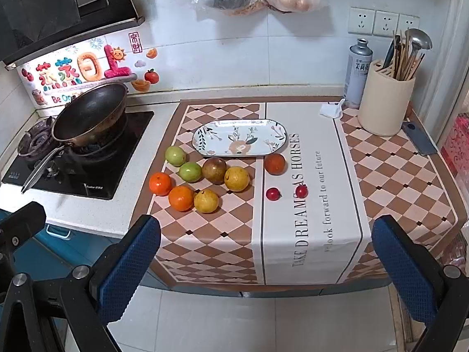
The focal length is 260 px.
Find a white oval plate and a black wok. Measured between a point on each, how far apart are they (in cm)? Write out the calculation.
White oval plate: at (218, 138), depth ≈ 75.7 cm
Black wok: at (85, 119), depth ≈ 75.3 cm
Difference across the image ≈ 51.7 cm
Depth difference = 75.7 - 75.3 = 0.4 cm
Distance = √(difference across the image² + depth difference²) = √(51.7² + 0.4²) = 51.7 cm
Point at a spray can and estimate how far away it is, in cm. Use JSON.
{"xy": [360, 56], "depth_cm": 72.3}
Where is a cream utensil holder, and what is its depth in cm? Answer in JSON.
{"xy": [385, 97], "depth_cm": 65.9}
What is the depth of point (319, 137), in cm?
75.2
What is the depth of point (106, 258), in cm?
7.4
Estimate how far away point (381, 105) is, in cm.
68.2
